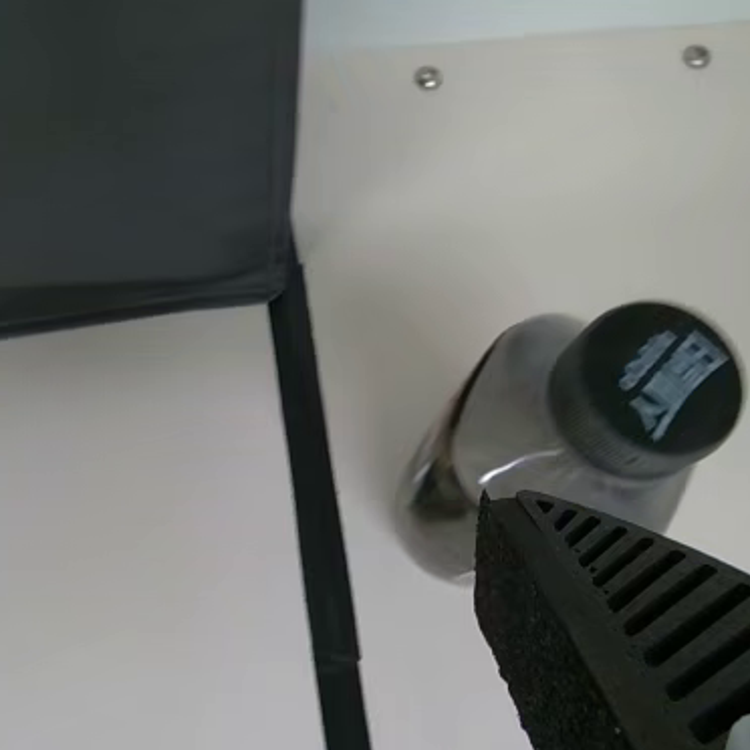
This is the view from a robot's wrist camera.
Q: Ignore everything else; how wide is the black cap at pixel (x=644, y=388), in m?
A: Around 0.041 m
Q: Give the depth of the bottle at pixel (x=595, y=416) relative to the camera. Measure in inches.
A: Around 7.0 in
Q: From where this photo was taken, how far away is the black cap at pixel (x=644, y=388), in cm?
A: Around 17.7 cm
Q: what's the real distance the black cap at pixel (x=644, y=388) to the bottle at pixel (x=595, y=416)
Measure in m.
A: Around 0.013 m
